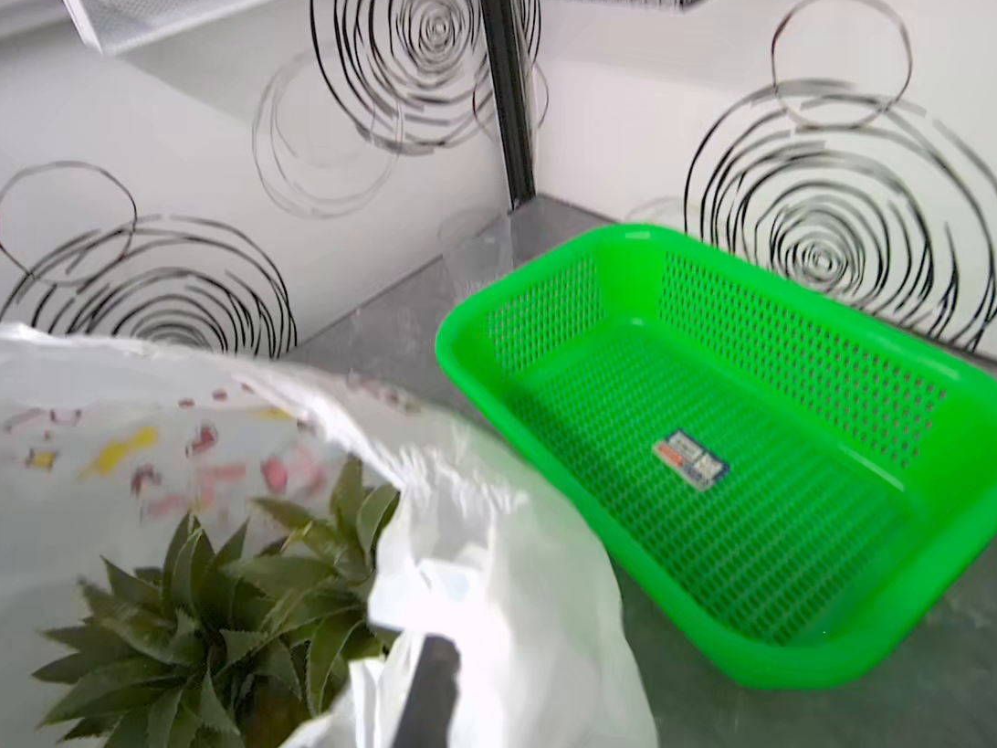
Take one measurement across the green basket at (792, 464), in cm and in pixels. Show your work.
Real size ≈ 37.7 cm
Edges: (575, 240), (935, 600)
Size in pixels = √((935 − 575)² + (600 − 240)²) = 509 px
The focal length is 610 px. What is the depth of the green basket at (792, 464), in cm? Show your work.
Distance = focal length × real size ÷ size in pixels = 610 × 37.7 ÷ 509 = 45.2 cm
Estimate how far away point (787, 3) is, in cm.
56.7
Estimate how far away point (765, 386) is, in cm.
52.9
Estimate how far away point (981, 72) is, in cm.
48.0
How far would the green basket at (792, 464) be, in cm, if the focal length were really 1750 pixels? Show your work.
Distance = focal length × real size ÷ size in pixels = 1750 × 37.7 ÷ 509 = 129.6 cm
